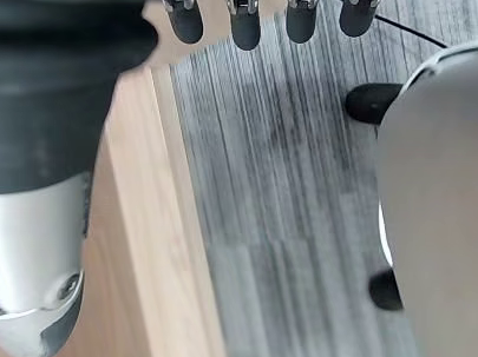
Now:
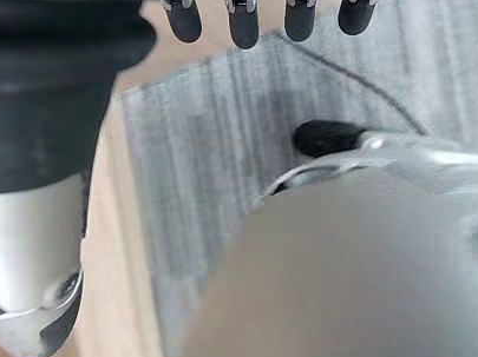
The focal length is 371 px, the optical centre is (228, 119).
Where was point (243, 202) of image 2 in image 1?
[294, 170]
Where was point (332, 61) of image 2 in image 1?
[387, 18]
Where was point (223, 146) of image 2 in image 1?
[273, 115]
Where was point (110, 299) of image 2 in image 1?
[169, 267]
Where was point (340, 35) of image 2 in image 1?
out of view
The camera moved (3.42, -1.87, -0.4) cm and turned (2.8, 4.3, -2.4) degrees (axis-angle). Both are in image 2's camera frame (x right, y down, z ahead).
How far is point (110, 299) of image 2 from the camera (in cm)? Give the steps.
Same point in image 1: (169, 267)
Lens distortion: small
Without the rotation = (169, 267) rotated by (-2.8, -4.3, 2.4) degrees = (132, 288)
Parallax in x = 132 - 110 = 22 px
Pixels from centre = 132 - 228 = -96 px
Depth = (focal length * move right - pixels from centre * move ahead) / parallax = (371 * 3.42 - (-96) * (-0.4)) / 22 = (1268.82 - 38.4) / 22 = 1230.42 / 22 = 55.9 cm
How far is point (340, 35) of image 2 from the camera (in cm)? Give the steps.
Same point in image 1: out of view, so can't triangulate
Depth by eye ~ 55.9 cm
